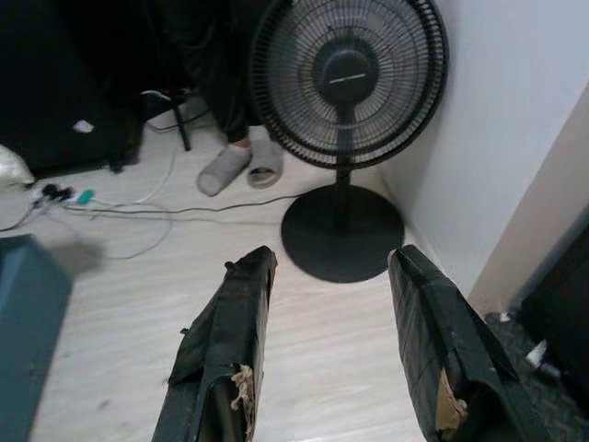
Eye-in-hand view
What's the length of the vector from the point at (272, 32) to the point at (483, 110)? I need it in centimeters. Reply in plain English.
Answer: Straight-line distance, the point at (272, 32) to the point at (483, 110): 36.6 cm.
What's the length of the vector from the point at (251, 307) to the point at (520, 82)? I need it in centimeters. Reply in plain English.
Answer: Straight-line distance, the point at (251, 307) to the point at (520, 82): 56.1 cm.
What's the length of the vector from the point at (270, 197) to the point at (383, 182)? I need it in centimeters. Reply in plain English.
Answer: Straight-line distance, the point at (270, 197) to the point at (383, 182): 34.3 cm.
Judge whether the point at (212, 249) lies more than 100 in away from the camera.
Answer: no
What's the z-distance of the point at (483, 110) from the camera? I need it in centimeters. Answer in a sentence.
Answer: Measured from the camera, the point at (483, 110) is 57.8 cm away.
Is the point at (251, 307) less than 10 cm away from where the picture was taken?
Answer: yes
